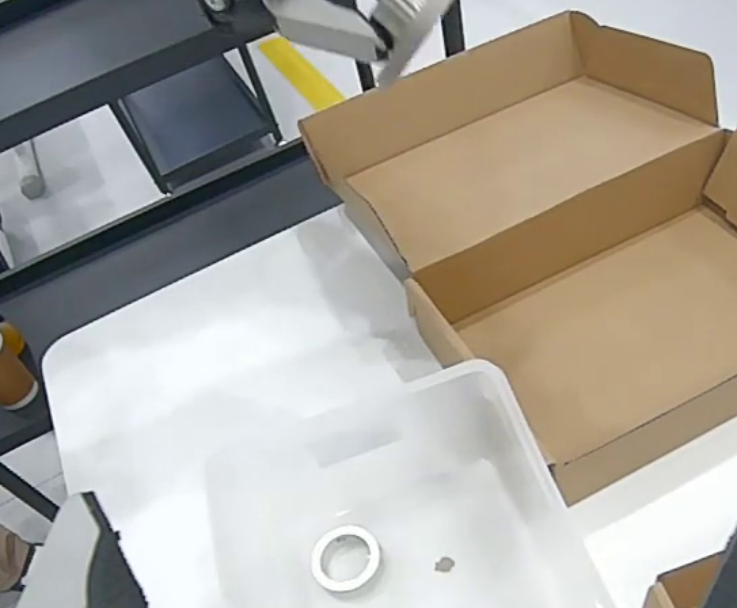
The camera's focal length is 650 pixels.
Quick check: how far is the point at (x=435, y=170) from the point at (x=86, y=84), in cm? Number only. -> 36.5
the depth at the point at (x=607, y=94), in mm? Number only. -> 665
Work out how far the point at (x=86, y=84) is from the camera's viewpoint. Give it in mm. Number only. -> 736
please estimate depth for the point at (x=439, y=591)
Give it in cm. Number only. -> 40.5
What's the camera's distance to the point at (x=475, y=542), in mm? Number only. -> 421
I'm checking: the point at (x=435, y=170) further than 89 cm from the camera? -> no
